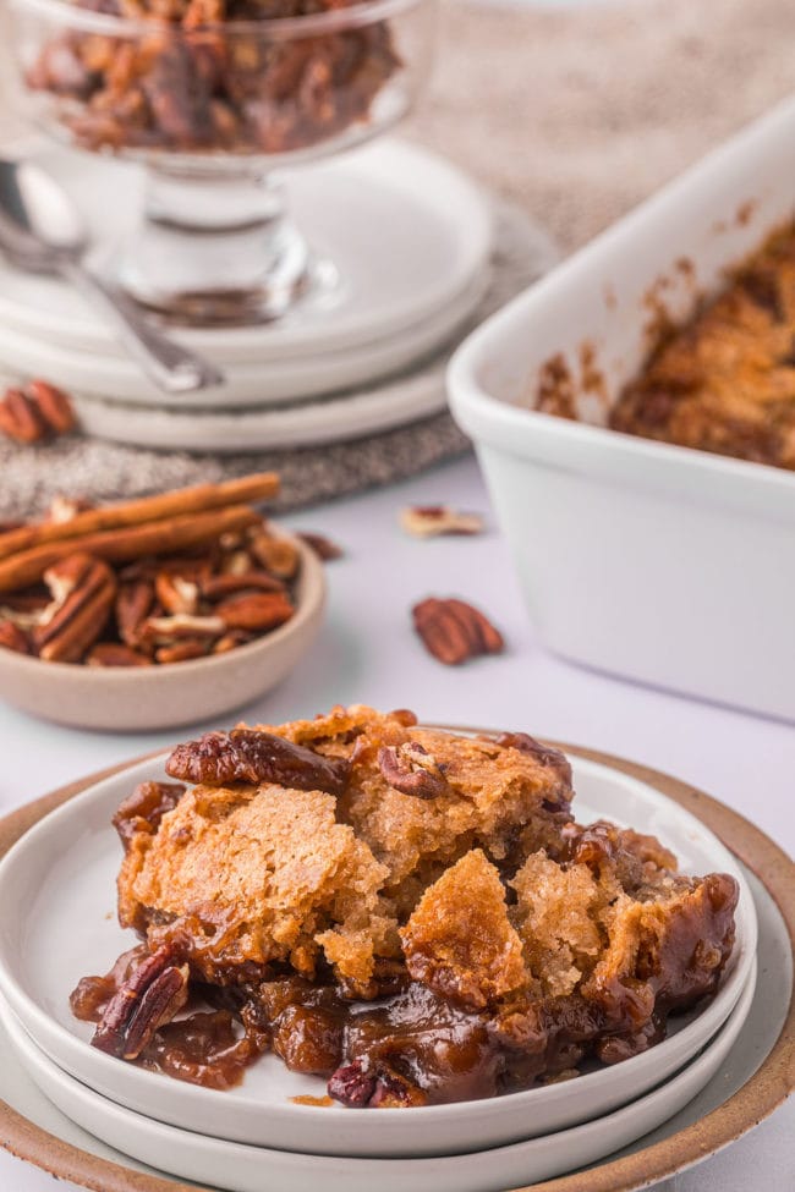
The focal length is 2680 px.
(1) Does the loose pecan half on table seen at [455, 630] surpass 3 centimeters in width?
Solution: no
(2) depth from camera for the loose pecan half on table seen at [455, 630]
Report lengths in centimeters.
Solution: 72.5 centimeters
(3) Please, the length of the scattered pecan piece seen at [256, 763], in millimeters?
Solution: 37 millimeters
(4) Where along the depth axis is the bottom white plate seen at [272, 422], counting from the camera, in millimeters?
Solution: 790 millimeters
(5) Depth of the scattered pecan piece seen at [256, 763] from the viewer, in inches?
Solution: 21.7 inches
